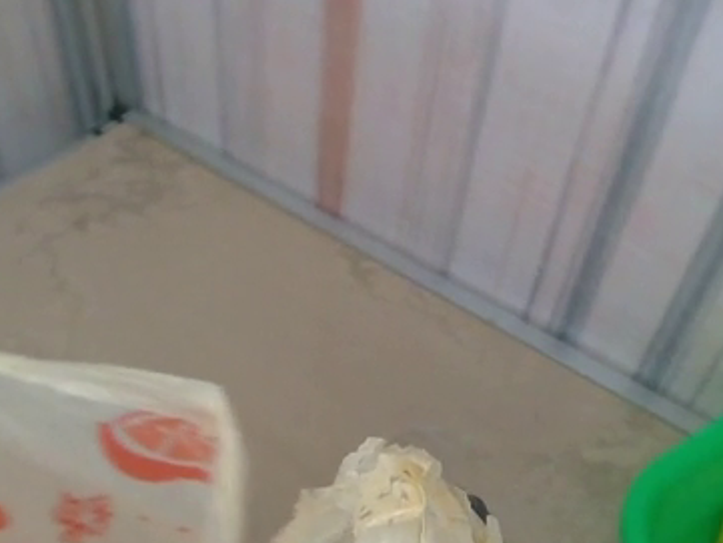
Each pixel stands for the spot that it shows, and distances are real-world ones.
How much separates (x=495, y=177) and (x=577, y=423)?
0.21 m

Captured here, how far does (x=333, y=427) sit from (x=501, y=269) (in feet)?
0.70

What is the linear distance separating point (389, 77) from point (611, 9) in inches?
8.17

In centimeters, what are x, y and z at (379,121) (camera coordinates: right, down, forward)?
(1.7, -13.2, 69.6)

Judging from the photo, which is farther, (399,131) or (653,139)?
(399,131)

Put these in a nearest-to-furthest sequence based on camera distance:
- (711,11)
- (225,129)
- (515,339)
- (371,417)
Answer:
(711,11), (371,417), (515,339), (225,129)

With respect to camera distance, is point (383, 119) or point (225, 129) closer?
point (383, 119)

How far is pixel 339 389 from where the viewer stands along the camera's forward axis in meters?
0.63

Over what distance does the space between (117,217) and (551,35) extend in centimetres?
43.1

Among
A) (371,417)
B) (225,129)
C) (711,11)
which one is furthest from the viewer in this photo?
(225,129)

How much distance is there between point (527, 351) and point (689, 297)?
14.3 centimetres

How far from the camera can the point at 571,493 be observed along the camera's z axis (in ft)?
1.87

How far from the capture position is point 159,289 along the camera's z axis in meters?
0.69

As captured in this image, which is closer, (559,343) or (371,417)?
(371,417)

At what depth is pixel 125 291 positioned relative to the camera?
2.261 ft

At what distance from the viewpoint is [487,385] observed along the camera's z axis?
63.9 cm

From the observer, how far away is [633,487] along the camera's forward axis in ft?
1.54

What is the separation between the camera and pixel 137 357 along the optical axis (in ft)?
2.10

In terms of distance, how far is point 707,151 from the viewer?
20.62 inches

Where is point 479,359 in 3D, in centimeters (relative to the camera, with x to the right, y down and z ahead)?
(10.0, 7.4, 65.8)

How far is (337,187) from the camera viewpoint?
777 mm

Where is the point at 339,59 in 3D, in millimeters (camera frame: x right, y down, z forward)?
(-18, -183, 685)

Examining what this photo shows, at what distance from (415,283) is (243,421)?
0.687 ft
